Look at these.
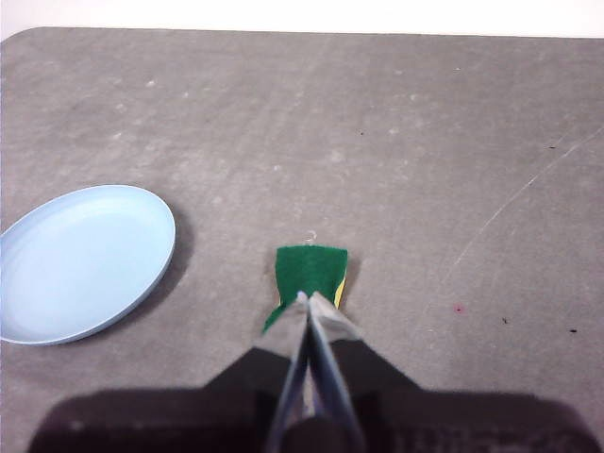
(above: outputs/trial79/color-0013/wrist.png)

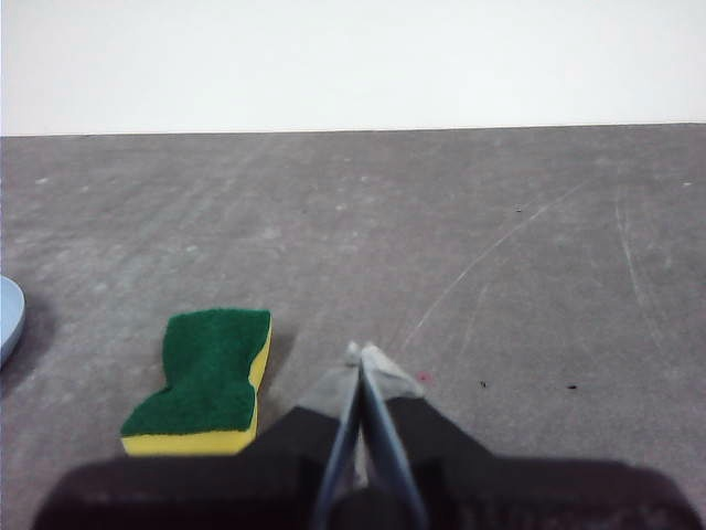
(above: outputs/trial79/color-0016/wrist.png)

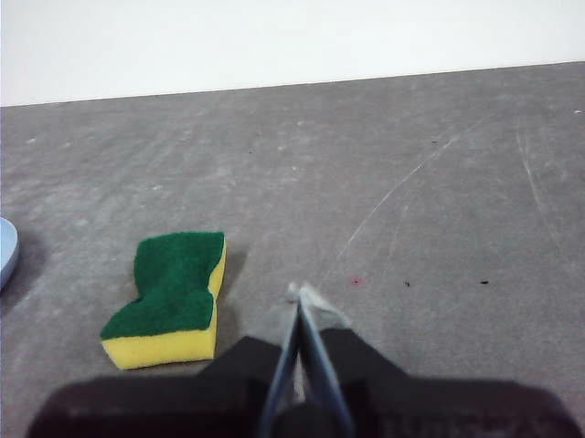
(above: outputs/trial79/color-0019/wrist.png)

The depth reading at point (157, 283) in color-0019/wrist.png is 28.5 cm.
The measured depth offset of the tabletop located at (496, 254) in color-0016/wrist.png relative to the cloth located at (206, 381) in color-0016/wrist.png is 16.3 cm.
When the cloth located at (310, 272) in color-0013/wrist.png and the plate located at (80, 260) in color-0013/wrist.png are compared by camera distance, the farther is the plate.
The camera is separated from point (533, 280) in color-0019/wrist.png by 29.4 cm.
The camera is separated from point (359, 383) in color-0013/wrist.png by 8.2 cm.
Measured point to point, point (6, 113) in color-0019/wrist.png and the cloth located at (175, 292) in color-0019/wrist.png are 75.1 cm apart.
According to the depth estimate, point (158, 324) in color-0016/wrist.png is 38.2 cm from the camera.
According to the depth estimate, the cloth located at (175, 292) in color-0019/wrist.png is 27.4 cm from the camera.
